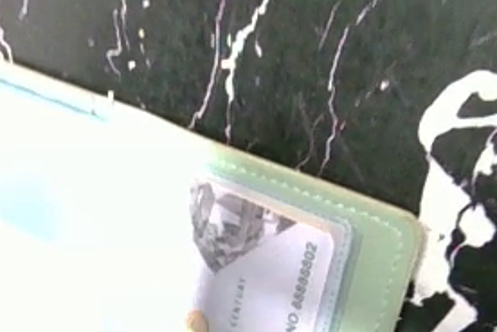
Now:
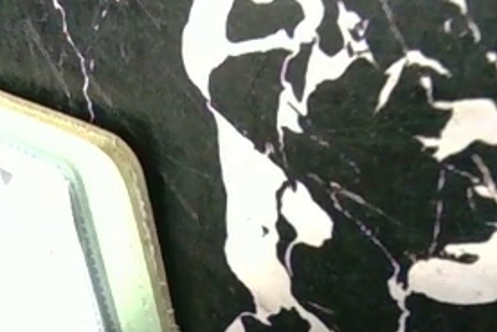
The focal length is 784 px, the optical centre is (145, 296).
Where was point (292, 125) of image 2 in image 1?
[485, 169]
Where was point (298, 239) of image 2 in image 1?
[465, 242]
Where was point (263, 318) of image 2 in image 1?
[418, 301]
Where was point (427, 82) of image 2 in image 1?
out of view
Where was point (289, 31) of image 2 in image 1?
out of view
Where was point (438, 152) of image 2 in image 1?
out of view
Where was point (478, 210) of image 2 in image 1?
out of view
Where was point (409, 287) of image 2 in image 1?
out of view
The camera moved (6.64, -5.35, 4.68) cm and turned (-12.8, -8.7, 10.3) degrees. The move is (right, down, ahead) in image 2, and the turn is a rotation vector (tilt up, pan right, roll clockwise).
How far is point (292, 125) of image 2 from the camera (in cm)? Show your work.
In image 1: (485, 169)
Lens distortion: small
Corrected for the turn = (485, 169) rotated by (12.8, 8.7, -10.3) degrees = (620, -123)
Shift in x = 620 - 292 = 328 px
Pixels from centre = 620 - 145 = 475 px
Depth = (focal length * move right - pixels from centre * move ahead) / shift = (784 * 6.64 - 475 * 4.68) / 328 = (5205.76 - 2223) / 328 = 2982.76 / 328 = 9.1 cm
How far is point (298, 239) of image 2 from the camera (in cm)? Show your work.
In image 1: (465, 242)
Lens distortion: small
Corrected for the turn = (465, 242) rotated by (12.8, 8.7, -10.3) degrees = (602, -28)
Shift in x = 602 - 298 = 304 px
Pixels from centre = 602 - 145 = 457 px
Depth = (focal length * move right - pixels from centre * move ahead) / shift = (784 * 6.64 - 457 * 4.68) / 304 = (5205.76 - 2138.76) / 304 = 3067 / 304 = 10.1 cm
